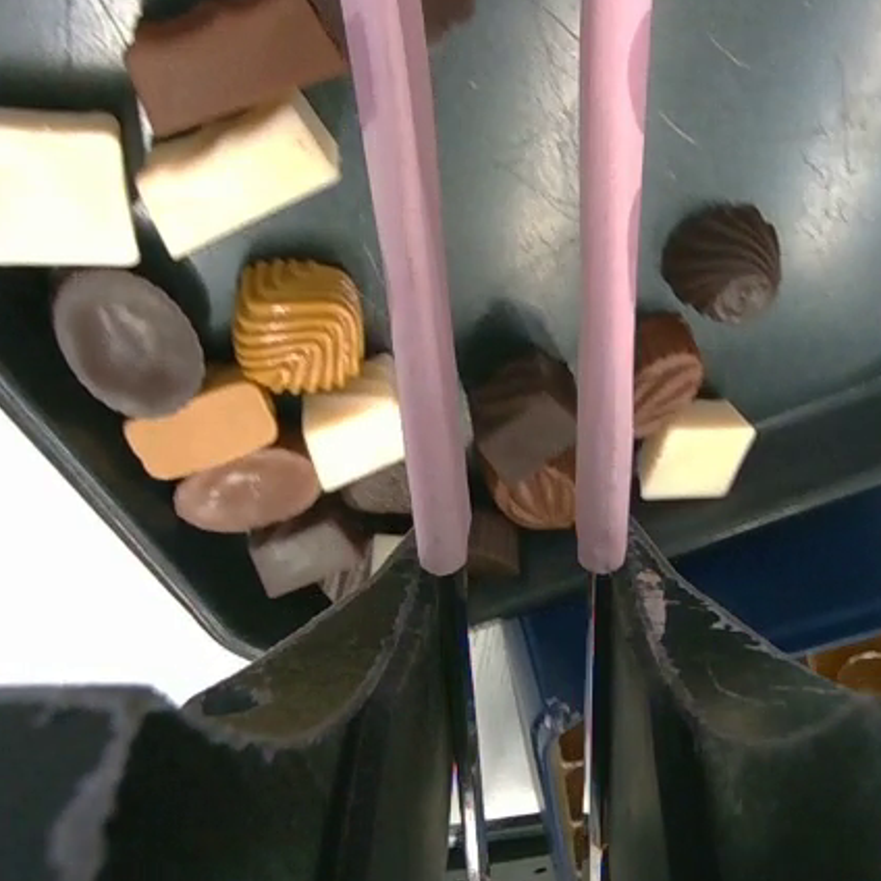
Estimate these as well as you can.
To drag the black tray at (x=877, y=23) away from the centre of the photo, which way should it be pulled, left or right?
Options: right | left
=> right
If the robot was trying to centre the black tray at (x=877, y=23), did its aim overshoot to the right?
Options: no | yes
=> no
